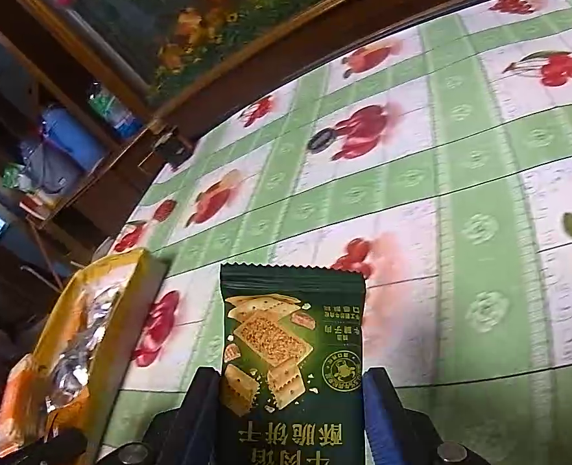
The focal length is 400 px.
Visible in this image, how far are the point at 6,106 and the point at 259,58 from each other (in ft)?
5.69

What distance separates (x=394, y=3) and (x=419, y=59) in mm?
790

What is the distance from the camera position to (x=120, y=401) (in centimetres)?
33.5

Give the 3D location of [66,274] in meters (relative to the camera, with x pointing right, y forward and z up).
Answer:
(-1.493, 2.415, -0.254)

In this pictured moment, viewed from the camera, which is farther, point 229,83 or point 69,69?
point 69,69

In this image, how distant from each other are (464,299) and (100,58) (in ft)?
5.25

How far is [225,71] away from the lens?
128.9 centimetres

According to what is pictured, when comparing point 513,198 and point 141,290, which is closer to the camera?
point 513,198

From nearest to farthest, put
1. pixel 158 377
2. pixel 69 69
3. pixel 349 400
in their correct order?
pixel 349 400 < pixel 158 377 < pixel 69 69

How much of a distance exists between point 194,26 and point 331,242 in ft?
4.04

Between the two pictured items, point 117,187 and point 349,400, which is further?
point 117,187

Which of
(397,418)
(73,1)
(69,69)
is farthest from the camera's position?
(69,69)

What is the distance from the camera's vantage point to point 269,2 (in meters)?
1.17

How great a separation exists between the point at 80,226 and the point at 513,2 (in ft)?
7.58

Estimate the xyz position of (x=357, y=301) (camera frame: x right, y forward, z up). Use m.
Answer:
(0.022, 0.121, -0.021)

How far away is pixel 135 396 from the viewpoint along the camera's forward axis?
32.6 cm

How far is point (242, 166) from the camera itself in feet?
1.66

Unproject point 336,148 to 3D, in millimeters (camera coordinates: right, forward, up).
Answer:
(50, 393, 84)

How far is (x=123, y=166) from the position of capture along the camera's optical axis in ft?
5.09

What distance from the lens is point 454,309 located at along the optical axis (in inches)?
7.87

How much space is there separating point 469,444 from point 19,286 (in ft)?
13.64

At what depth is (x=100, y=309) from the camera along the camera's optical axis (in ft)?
1.29

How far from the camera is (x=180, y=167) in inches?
27.29
